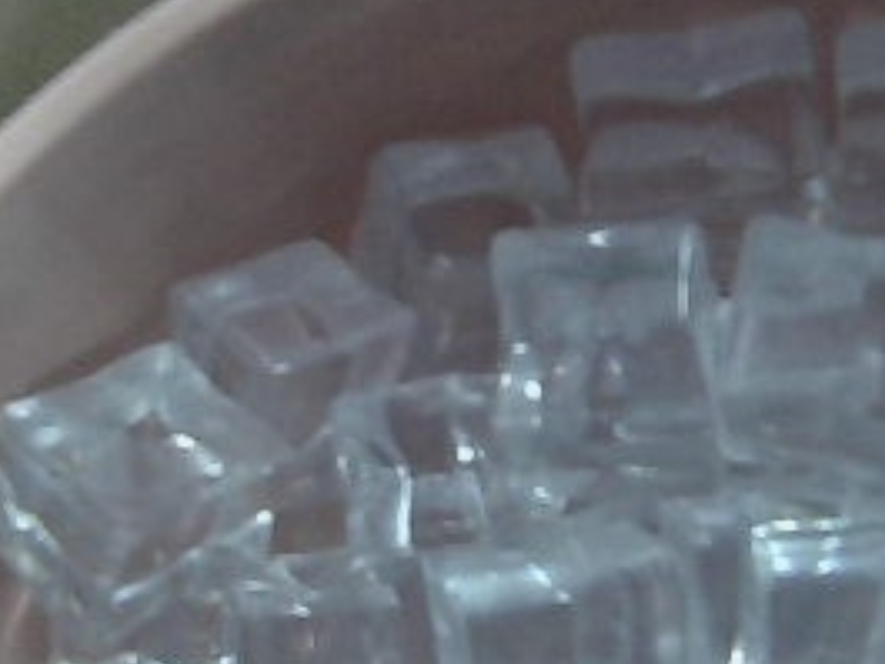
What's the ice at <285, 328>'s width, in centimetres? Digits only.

2.1

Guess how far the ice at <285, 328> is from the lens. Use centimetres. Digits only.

17.2

